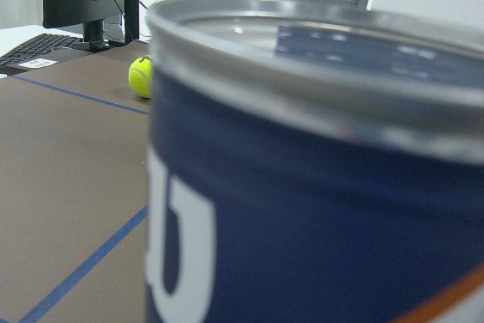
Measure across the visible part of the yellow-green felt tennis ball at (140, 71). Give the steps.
Physical span ≈ 5.9 cm
Opposite edges: (140, 57), (140, 96)
Span in pixels = 96 - 57 = 39 px
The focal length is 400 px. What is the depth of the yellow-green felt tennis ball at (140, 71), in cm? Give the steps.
Depth = focal length × physical span / span in pixels = 400 × 5.9 / 39 = 60.5 cm
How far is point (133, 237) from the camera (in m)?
0.349
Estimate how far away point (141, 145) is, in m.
0.509
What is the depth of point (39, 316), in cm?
26.7
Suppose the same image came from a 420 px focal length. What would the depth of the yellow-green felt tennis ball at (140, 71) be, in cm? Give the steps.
Depth = focal length × physical span / span in pixels = 420 × 5.9 / 39 = 63.5 cm
